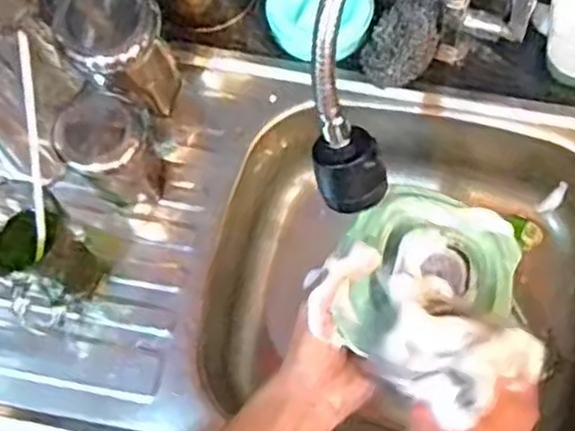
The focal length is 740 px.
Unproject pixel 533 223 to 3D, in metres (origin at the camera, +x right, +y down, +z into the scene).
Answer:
(0.272, 0.010, 0.781)

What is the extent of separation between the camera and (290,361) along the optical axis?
1.642ft

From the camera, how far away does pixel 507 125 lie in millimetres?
702

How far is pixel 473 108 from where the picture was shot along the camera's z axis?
702mm

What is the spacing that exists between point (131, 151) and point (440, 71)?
1.054 feet

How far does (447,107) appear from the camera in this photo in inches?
27.69

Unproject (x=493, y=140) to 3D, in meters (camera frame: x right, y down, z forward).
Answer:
(0.221, -0.078, 0.765)

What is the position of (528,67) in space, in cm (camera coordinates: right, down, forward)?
(24.9, -15.0, 74.0)

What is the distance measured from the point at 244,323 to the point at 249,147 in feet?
0.576

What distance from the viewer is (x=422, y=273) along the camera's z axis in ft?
1.680

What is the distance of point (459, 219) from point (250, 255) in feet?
0.910

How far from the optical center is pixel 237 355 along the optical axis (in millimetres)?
732

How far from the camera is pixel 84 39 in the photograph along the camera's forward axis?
0.652 m

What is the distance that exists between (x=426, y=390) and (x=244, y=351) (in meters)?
0.304

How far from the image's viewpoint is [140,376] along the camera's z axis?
66.0 centimetres

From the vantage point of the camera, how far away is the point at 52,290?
2.172 feet
